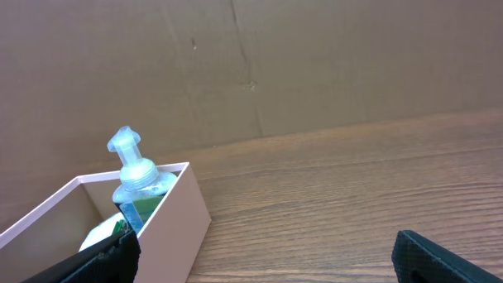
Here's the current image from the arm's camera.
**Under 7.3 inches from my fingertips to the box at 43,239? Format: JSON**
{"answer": false}

